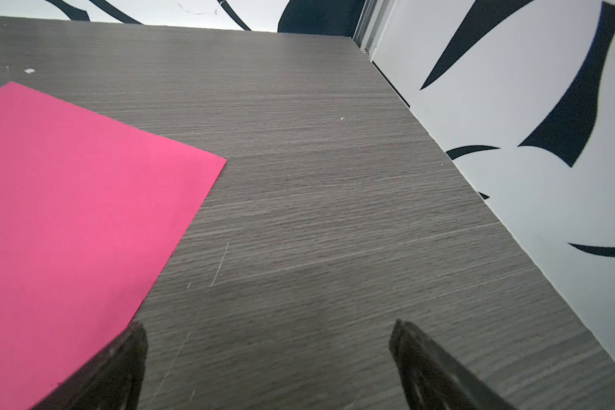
the pink paper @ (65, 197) forward distance from tips along the tool axis (millimetres): 87
the pink paper side-to-side offset from the fingertips (millimetres): 145 to the left
wrist cam up-down from the tool axis to the pink paper (millimetres): 7 up
